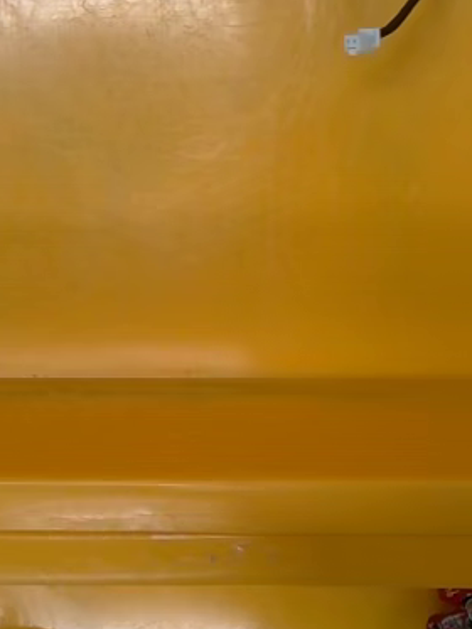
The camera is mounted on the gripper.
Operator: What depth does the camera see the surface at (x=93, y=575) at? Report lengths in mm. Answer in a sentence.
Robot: From the lens, the surface at (x=93, y=575) is about 167 millimeters away.
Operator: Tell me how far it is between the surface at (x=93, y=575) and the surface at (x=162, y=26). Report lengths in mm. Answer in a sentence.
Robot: The surface at (x=93, y=575) and the surface at (x=162, y=26) are 154 millimeters apart.
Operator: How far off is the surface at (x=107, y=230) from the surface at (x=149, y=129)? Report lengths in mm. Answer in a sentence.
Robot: The vector from the surface at (x=149, y=129) to the surface at (x=107, y=230) has a length of 34 millimeters.
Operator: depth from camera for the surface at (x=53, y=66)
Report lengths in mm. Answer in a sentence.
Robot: In this image, the depth of the surface at (x=53, y=66) is roughly 204 millimeters.
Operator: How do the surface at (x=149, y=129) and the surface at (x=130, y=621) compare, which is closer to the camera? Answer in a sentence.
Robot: Of the surface at (x=149, y=129) and the surface at (x=130, y=621), the one in front from the camera's view is the surface at (x=149, y=129).
